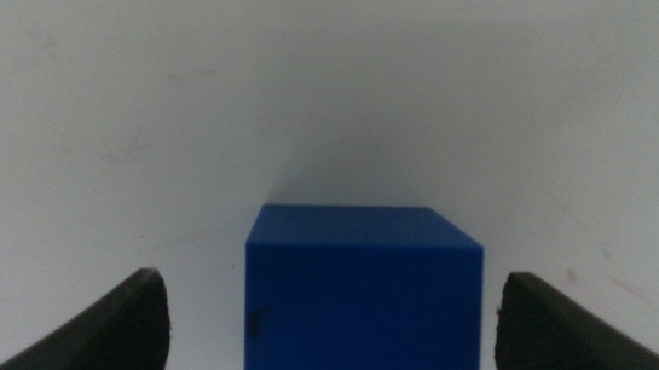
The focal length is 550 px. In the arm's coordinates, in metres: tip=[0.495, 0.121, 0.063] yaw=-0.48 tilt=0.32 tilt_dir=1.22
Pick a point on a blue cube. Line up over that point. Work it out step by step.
Blue cube: at (364, 292)
Spot straight below the gripper: (335, 309)
Offset right in the image ≈ 0.006 m
Offset up in the image ≈ 0.005 m
Image right, in the arm's axes = (cos(yaw), sin(yaw)) = (cos(-0.48), sin(-0.48)) = (0.887, -0.462)
Image up, in the arm's axes = (-sin(yaw), cos(yaw)) = (0.462, 0.887)
Move = offset right × image right + offset up × image up = 0.006 × (0.887, -0.462) + 0.005 × (0.462, 0.887) = (0.008, 0.002) m
Goal = tip + move = (0.495, 0.121) + (0.008, 0.002) = (0.503, 0.123) m
Length of the move = √(0.008² + 0.002²) = 0.008 m
Already lined up (within 0.02 m)? 0.008 < 0.02, so yes
